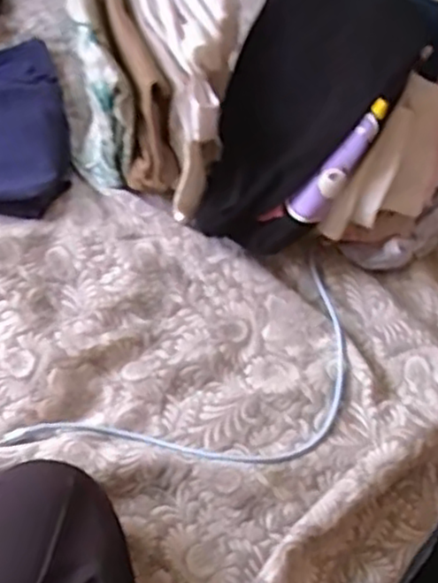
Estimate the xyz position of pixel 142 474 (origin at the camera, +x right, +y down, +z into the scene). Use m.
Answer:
(-0.068, 0.163, 0.619)

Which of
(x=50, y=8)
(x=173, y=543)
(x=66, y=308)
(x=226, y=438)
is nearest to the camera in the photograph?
(x=173, y=543)

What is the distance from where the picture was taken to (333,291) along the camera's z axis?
2.536 feet

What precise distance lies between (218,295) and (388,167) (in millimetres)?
218

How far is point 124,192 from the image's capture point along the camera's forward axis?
0.825 metres

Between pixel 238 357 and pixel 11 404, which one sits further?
pixel 238 357

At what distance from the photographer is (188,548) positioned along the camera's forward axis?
1.975 feet

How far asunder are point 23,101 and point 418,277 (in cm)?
51.6

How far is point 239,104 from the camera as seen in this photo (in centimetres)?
79.9

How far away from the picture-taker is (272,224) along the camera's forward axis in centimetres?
72.7

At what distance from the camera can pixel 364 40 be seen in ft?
2.361

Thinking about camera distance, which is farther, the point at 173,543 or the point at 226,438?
the point at 226,438

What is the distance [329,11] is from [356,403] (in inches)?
15.81

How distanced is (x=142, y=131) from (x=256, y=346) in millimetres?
254

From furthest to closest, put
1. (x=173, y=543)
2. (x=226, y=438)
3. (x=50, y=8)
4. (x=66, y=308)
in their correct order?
(x=50, y=8) → (x=66, y=308) → (x=226, y=438) → (x=173, y=543)

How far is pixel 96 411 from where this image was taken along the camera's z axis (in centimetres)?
66.8

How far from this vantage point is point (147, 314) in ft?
2.450

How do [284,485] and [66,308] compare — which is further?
[66,308]

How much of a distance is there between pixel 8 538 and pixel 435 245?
0.568 metres

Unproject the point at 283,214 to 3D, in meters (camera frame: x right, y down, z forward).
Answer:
(0.065, -0.078, 0.722)

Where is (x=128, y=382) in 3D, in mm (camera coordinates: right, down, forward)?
(-89, 90, 692)

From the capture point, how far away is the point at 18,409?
650mm

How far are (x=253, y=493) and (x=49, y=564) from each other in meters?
0.214
